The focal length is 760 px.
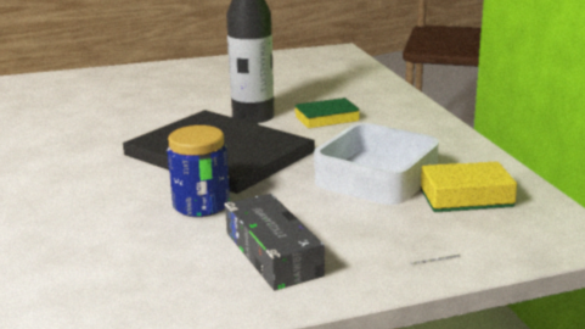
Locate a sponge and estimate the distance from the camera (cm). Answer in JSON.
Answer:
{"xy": [467, 187], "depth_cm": 100.6}

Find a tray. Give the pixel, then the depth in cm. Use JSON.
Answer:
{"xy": [377, 154], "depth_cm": 119.4}

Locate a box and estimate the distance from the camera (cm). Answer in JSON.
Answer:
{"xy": [242, 141], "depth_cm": 120.0}

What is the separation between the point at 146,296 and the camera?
2.808 ft

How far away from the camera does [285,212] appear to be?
3.067 feet

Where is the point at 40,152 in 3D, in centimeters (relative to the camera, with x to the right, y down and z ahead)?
(-39.9, -1.9, 123.4)

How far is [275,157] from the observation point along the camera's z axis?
1.141 m

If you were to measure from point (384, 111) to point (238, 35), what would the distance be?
0.989 ft

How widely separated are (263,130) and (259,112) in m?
0.094

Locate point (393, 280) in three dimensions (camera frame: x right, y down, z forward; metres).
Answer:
(0.116, 0.133, 0.871)

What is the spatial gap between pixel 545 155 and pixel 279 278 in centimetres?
104.9

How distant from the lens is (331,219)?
39.65 inches

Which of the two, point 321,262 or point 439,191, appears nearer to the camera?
point 321,262

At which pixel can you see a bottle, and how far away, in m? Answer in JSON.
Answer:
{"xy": [249, 44], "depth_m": 1.274}

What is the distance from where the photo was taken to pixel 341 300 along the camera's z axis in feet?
2.751

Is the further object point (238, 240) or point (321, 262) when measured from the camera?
point (238, 240)

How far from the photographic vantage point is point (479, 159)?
1176 mm

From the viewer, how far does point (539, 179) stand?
3.621 feet

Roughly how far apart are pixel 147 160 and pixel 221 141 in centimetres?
22.3

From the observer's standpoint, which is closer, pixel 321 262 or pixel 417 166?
pixel 321 262

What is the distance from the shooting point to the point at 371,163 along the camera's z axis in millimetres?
1161
